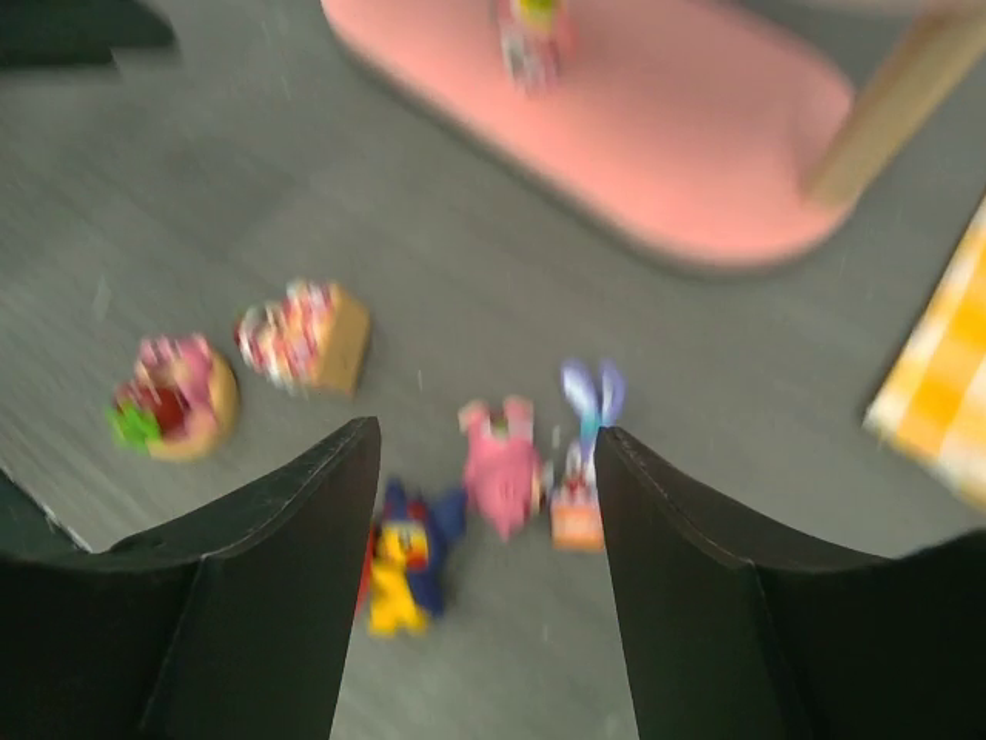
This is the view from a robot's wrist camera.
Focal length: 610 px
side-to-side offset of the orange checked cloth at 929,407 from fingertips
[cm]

Something like 23.0 cm right.

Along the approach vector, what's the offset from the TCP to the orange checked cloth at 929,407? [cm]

10.4 cm in the pointing direction.

